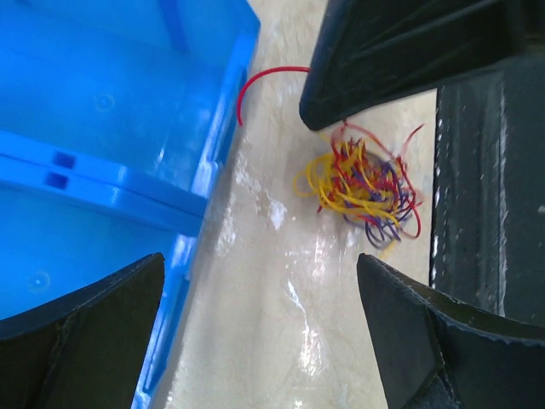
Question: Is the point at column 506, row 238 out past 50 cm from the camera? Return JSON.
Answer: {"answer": false}

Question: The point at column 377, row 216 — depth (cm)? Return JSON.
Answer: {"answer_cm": 28.2}

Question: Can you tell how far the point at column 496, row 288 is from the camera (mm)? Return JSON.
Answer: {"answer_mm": 290}

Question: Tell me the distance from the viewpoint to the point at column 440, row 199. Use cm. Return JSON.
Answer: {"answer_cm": 30.0}

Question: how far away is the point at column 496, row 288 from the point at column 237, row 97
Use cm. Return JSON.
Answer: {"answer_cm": 27.5}

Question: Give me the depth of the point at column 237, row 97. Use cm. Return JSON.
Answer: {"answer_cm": 24.6}

